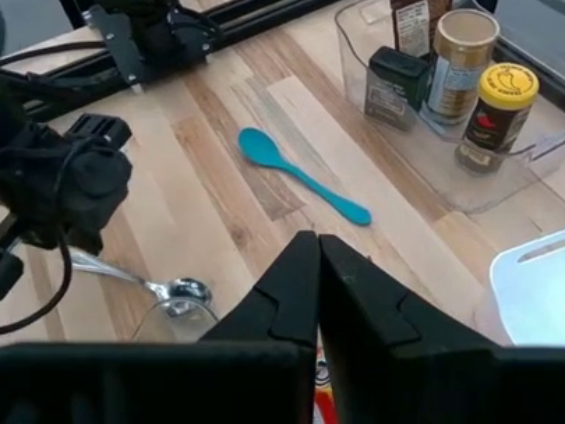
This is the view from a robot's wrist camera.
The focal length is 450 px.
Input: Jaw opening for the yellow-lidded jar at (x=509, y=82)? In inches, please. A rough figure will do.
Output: 2 inches
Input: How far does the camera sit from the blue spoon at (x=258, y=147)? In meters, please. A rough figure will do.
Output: 0.52 meters
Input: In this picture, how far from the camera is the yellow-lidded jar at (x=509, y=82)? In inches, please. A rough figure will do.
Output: 16 inches
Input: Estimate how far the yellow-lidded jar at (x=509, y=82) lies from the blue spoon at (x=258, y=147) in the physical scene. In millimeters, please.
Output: 261 millimeters
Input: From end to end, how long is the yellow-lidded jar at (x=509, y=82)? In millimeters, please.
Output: 113 millimeters
